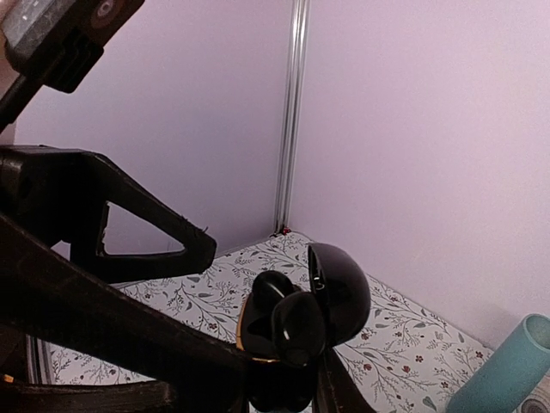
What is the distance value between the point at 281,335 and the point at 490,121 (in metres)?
0.538

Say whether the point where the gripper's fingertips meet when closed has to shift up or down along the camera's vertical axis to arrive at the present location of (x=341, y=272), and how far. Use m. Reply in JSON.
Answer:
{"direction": "up", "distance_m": 0.031}

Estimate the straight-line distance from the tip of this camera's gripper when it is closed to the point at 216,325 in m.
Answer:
0.470

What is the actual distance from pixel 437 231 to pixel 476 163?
0.533 feet

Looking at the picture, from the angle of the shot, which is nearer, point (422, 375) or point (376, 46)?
point (422, 375)

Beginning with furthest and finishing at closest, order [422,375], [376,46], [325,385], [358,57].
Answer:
[358,57]
[376,46]
[422,375]
[325,385]

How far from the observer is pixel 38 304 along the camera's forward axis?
1.26 inches

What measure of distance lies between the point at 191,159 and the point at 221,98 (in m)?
0.158

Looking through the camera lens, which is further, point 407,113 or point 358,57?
point 358,57

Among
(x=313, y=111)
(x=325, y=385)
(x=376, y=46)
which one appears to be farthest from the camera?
(x=313, y=111)

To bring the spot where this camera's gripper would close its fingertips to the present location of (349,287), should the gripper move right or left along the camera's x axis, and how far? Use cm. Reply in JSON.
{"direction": "right", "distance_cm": 2.0}

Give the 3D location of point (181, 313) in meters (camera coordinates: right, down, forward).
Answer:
(-0.185, 0.214, 0.530)

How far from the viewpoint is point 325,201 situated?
771 mm

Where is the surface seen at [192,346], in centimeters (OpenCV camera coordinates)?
(-1.5, 2.6, 4.9)

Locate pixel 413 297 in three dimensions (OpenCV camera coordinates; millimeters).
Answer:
(318, 213, 603)

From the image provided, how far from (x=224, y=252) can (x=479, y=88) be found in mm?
685

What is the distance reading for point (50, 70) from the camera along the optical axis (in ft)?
0.207

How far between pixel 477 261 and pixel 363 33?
0.540 meters

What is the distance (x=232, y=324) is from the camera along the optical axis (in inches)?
20.43

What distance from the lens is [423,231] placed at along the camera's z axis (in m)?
0.561

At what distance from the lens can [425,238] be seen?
0.559 metres

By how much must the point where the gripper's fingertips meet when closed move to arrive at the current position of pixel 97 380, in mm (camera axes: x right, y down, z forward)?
(-289, 231, 259)

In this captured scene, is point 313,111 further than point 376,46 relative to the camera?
Yes

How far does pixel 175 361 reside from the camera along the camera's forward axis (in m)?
0.046

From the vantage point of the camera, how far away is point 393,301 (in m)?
0.602

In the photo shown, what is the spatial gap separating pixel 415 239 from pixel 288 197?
0.406 meters

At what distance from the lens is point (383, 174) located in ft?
2.018
